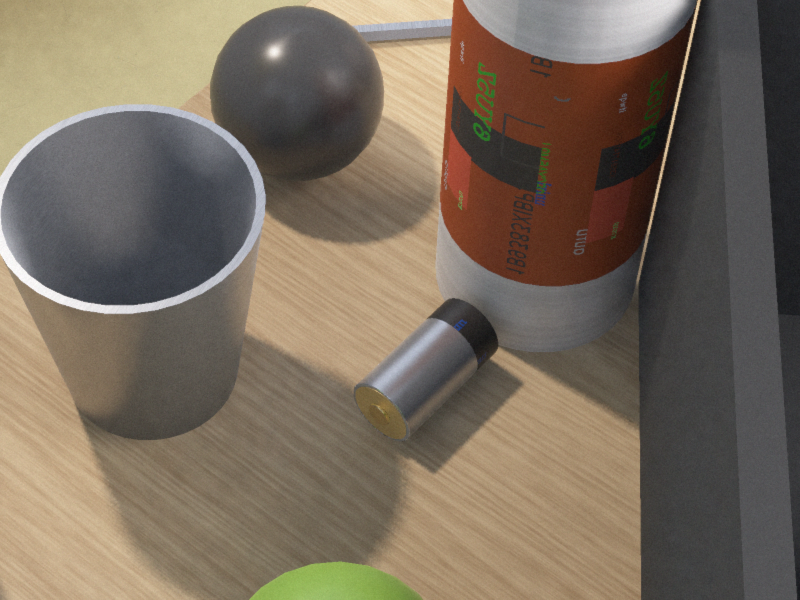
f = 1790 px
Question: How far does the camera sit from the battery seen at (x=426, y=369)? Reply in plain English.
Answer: Around 0.619 m.

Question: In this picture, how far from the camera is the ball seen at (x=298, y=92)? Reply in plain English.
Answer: 0.651 m from the camera.

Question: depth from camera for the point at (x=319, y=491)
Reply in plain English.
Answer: The depth is 0.618 m.

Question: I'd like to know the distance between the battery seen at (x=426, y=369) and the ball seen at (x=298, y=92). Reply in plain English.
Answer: Close to 0.114 m.

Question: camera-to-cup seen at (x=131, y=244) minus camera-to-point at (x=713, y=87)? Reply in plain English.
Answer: Approximately 0.122 m.

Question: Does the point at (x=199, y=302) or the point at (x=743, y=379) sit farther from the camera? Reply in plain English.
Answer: the point at (x=199, y=302)

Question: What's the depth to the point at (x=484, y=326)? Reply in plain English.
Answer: That's 0.633 m.

